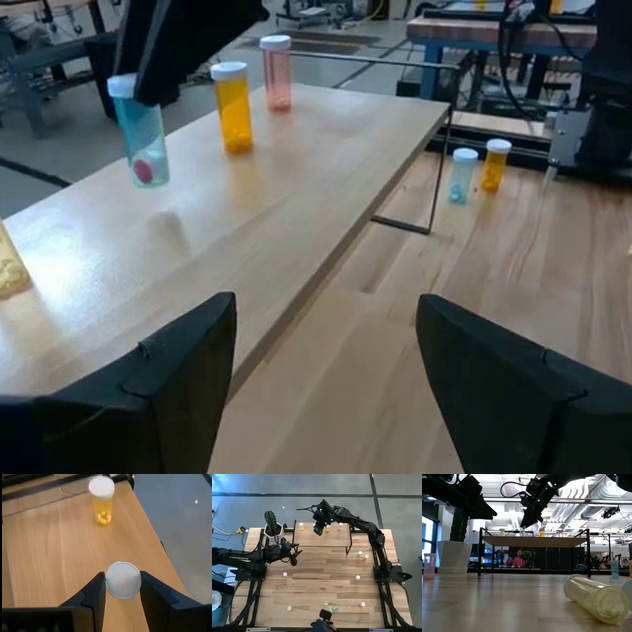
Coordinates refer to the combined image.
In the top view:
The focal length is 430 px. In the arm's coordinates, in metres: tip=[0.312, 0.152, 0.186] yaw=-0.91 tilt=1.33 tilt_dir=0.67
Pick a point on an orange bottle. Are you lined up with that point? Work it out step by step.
Orange bottle: pixel (229, 105)
Spot straight below the gripper: (336, 435)
Gap right in the image ≈ -0.059 m
Gap up in the image ≈ 0.232 m
Image right, in the arm's axes = (cos(yaw), sin(yaw)) = (cos(-0.91), sin(-0.91)) = (0.614, -0.790)
Image up, in the arm's axes = (-sin(yaw), cos(yaw)) = (0.790, 0.614)
Move = gap right · image right + gap up · image up = -0.059 · (0.614, -0.790) + 0.232 · (0.790, 0.614) = (0.147, 0.189) m
Goal = tip + move = (0.312, 0.152) + (0.147, 0.189) = (0.459, 0.341) m
Distance to move = √(0.147² + 0.189²) = 0.239 m
Lined up (within 0.02 m)? 0.239 ≥ 0.02, so no
